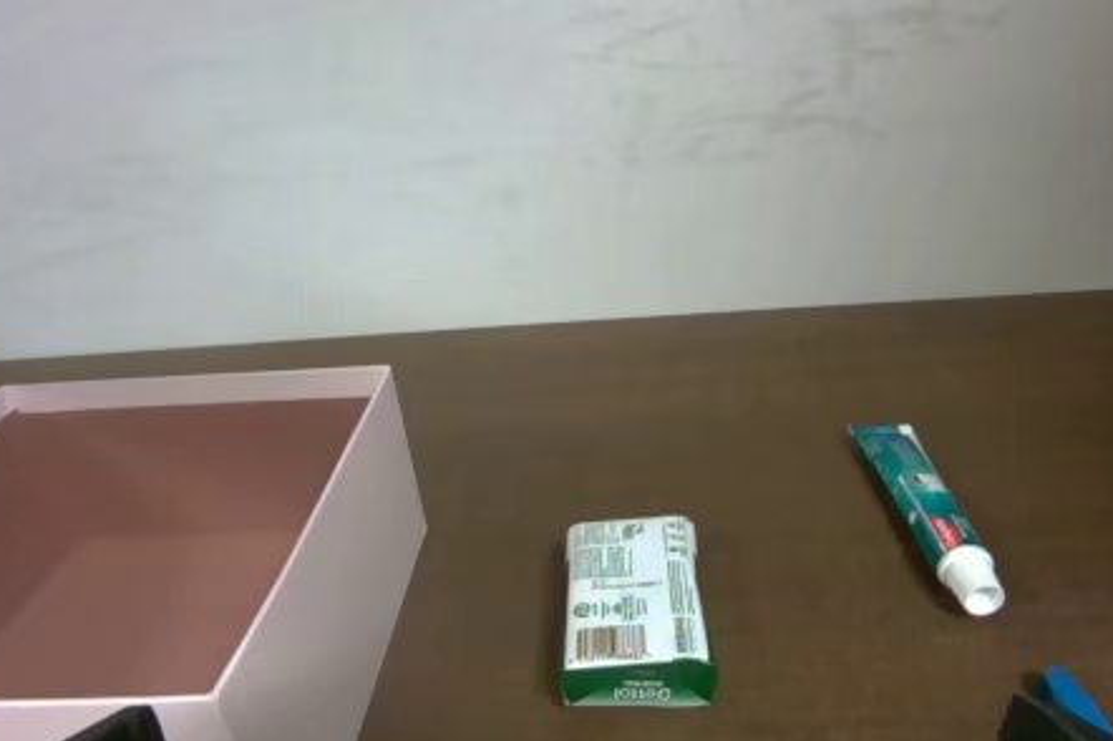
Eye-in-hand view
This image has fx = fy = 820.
> From this photo, how wide is the green soap packet at 638,664 (mm)? Reply in plain English.
Side to side, the width of the green soap packet at 638,664 is about 51 millimetres.
> What's the camera's distance to the teal toothpaste tube (mm)? Reply in plain English.
Measured from the camera, the teal toothpaste tube is 414 millimetres away.
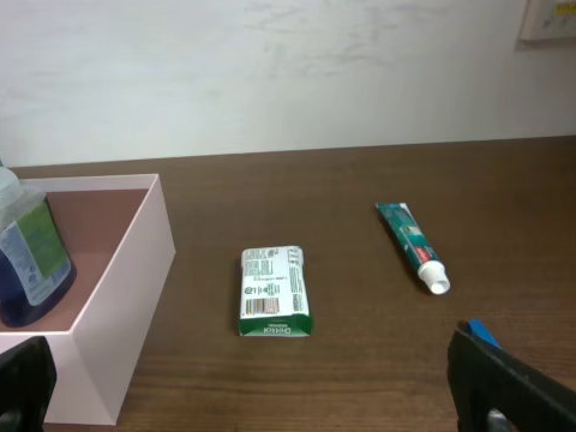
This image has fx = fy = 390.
> What's the camera's distance to the teal toothpaste tube (mm)? Reply in plain English.
Measured from the camera, the teal toothpaste tube is 341 millimetres away.
